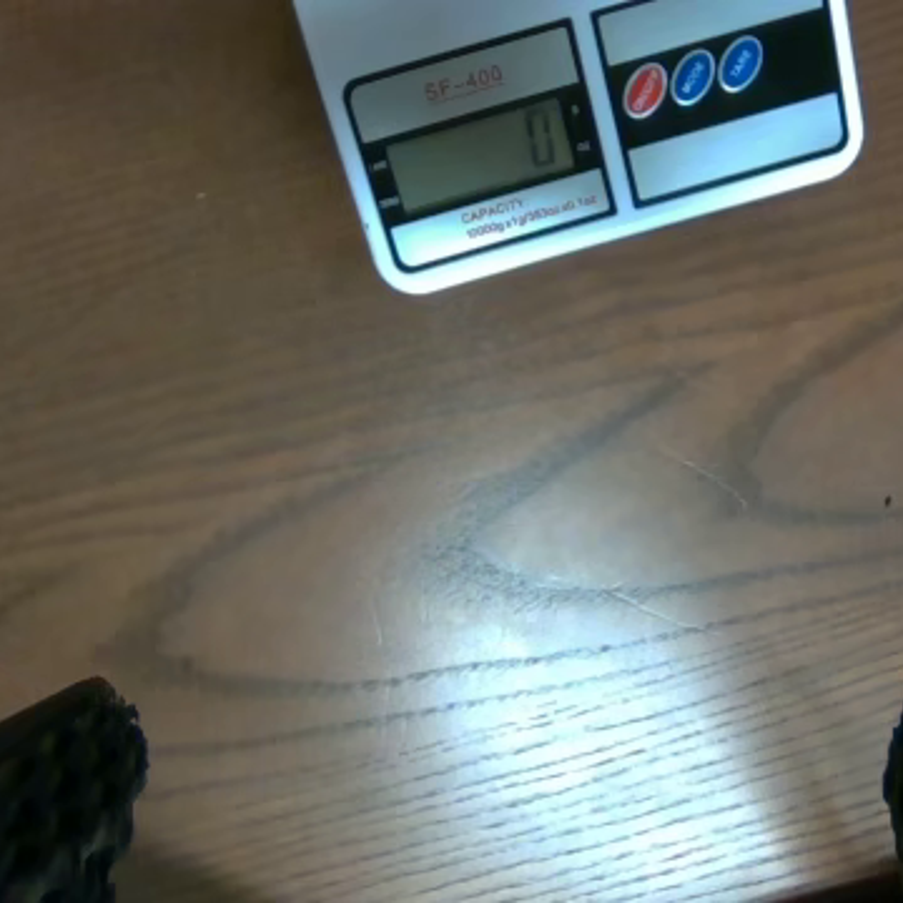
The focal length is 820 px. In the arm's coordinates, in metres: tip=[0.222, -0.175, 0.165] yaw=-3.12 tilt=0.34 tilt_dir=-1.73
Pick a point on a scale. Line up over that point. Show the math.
Scale: pixel (580, 126)
Where the gripper would land: (484, 492)
Error right in the picture ≈ 0.027 m
Error up in the picture ≈ 0.111 m
Picture right, in the arm's axes = (cos(yaw), sin(yaw)) = (cos(-3.12), sin(-3.12)) = (-1.000, -0.022)
Picture up, in the arm's axes = (-sin(yaw), cos(yaw)) = (0.022, -1.000)
Move = error right · picture right + error up · picture up = 0.027 · (-1.000, -0.022) + 0.111 · (0.022, -1.000) = (-0.025, -0.112) m
New position = tip + move = (0.222, -0.175) + (-0.025, -0.112) = (0.197, -0.287) m
Distance to move = √((-0.025)² + (-0.112)²) = 0.115 m
Lined up before the move (within 0.02 m)? 0.115 ≥ 0.02, so no
